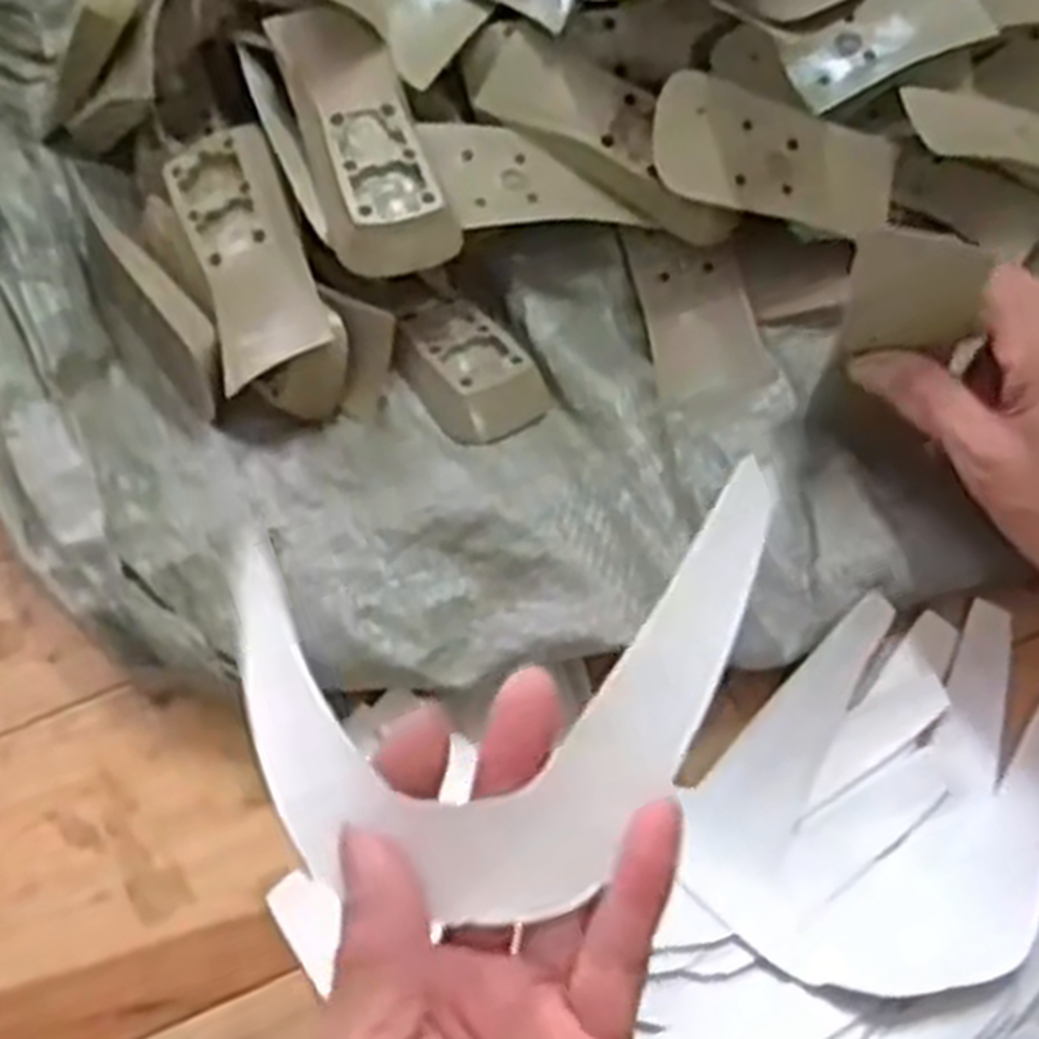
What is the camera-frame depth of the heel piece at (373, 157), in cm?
46.9
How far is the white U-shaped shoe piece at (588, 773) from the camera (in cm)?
31.7
